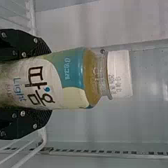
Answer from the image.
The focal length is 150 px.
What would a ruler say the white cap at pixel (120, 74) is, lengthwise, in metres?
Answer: Roughly 0.036 m
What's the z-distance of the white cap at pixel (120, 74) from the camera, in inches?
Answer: Roughly 4.4 in
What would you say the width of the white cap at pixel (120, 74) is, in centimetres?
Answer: Roughly 1.6 cm
